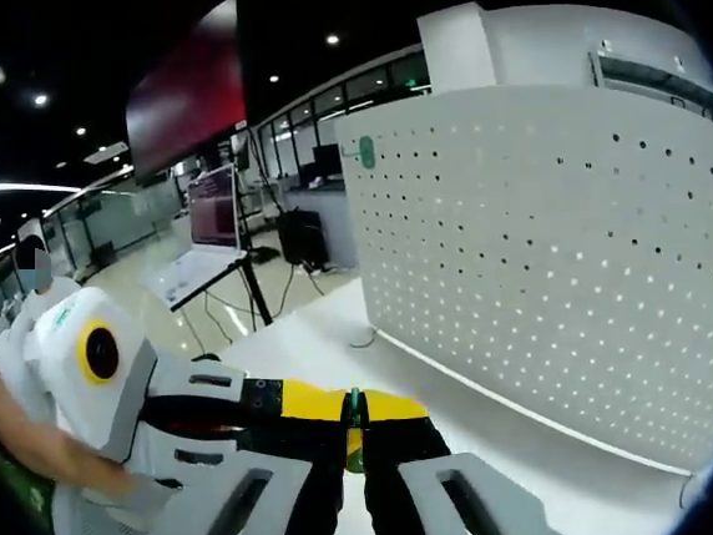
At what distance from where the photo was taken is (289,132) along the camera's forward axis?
4899mm

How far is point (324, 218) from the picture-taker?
2509mm

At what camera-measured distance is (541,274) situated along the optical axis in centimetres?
20.3

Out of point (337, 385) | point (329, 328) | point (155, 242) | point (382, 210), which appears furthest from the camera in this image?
point (155, 242)

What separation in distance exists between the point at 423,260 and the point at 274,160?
232.71 inches

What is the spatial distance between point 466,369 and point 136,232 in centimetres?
630.2

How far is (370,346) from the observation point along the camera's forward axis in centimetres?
45.3

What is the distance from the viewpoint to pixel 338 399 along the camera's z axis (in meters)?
0.094

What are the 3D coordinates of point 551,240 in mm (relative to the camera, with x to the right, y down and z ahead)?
(171, -24, 184)

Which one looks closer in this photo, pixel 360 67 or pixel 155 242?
pixel 360 67

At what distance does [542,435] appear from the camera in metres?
0.220

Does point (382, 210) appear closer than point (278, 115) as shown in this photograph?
Yes

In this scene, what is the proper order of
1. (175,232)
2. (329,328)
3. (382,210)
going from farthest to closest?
(175,232) → (329,328) → (382,210)

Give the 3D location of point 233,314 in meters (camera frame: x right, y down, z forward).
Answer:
(-1.135, 0.438, 2.226)

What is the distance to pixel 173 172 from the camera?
4434 mm

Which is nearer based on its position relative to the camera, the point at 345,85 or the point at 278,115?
the point at 345,85

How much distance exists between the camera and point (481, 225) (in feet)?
0.783

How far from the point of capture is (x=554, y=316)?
20.3 cm

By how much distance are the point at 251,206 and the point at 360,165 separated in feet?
15.862

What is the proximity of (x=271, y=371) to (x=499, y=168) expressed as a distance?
44.9 centimetres

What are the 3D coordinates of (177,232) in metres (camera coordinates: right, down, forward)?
(-2.726, -0.537, 3.328)

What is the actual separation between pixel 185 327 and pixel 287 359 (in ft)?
7.544

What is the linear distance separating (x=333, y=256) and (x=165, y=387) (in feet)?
8.311
